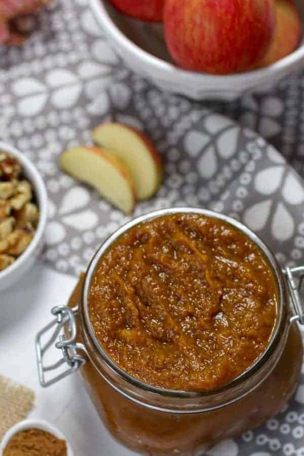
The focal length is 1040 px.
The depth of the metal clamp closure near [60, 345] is 52.8 cm.
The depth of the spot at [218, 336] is 51.1 cm.
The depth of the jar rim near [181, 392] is 49.5 cm.
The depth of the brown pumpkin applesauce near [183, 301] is 51.9 cm.
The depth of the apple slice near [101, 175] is 65.6 cm.
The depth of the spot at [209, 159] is 65.4 cm.
